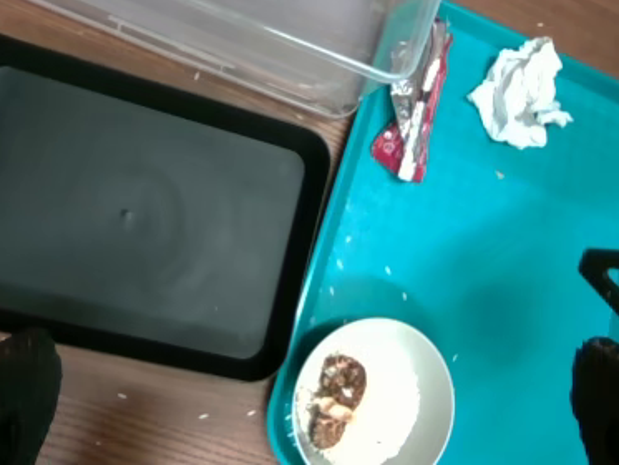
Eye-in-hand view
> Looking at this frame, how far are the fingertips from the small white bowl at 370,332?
Distance is 32.6 cm.
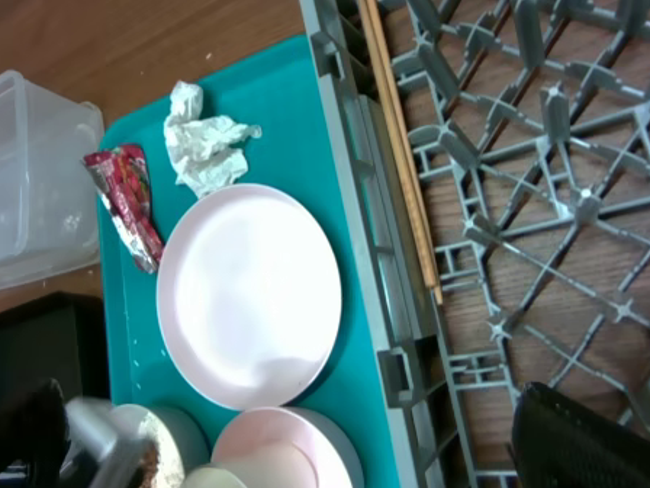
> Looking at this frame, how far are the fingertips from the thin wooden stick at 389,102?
Distance is 26.9 cm.
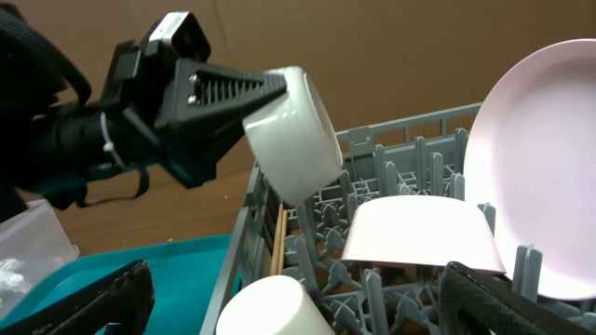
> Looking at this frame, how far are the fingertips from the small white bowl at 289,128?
Distance is 11.1 cm.
